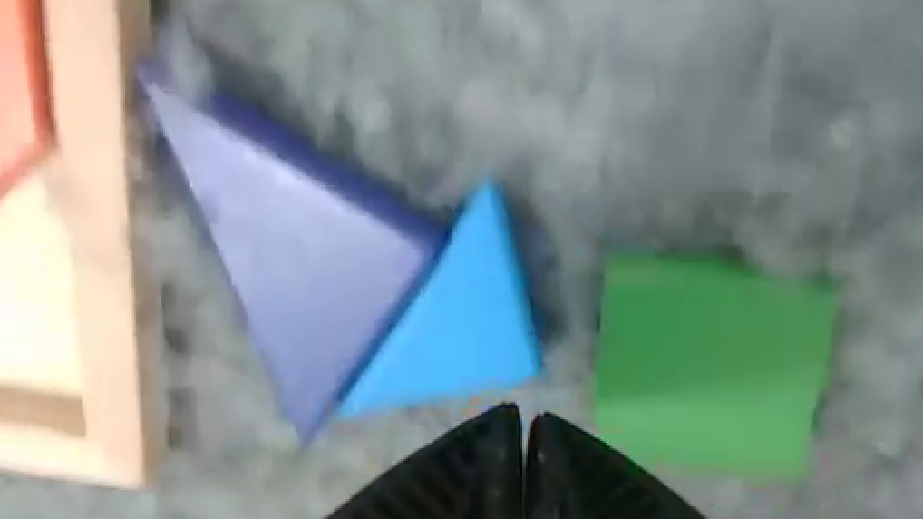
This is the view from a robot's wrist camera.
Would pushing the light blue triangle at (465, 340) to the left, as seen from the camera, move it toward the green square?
no

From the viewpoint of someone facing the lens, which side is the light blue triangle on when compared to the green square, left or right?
right

